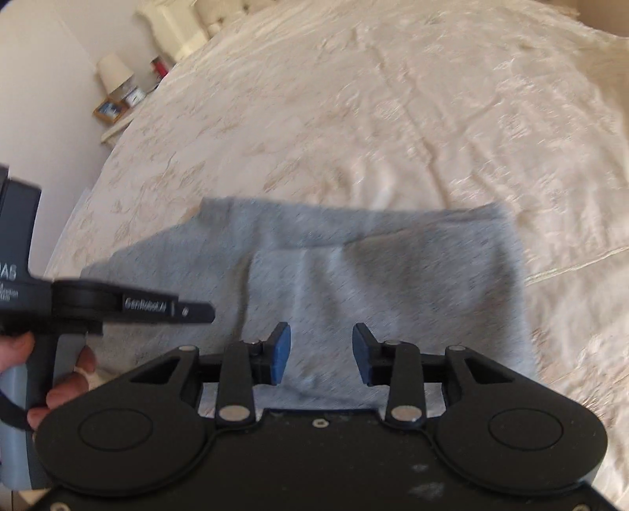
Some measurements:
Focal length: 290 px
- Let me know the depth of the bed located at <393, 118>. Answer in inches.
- 15.1 in
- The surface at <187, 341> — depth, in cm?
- 26.9 cm
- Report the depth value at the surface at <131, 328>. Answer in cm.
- 29.6 cm
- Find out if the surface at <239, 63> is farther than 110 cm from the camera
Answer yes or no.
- no
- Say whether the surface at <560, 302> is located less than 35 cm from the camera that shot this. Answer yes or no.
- yes
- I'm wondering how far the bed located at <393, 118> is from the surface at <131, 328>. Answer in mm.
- 448 mm
